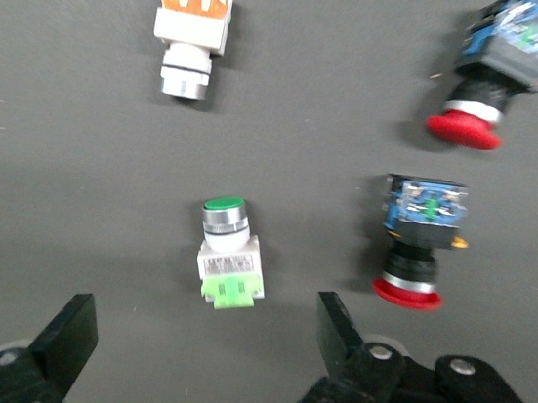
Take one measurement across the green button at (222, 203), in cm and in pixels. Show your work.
Real span ≈ 2.4 cm
Edges: (204, 206), (243, 200)
Apparent span = sqrt((243 - 204)^2 + (206 - 200)^2) = 39 px
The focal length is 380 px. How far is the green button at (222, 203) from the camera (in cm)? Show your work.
Distance from the camera = focal length * real span / apparent span = 380 * 2.4 / 39 = 23.4 cm
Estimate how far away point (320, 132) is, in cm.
23.5
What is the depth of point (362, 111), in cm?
23.2
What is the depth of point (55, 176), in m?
0.25
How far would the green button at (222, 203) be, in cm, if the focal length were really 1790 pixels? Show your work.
Distance from the camera = focal length * real span / apparent span = 1790 * 2.4 / 39 = 110.2 cm
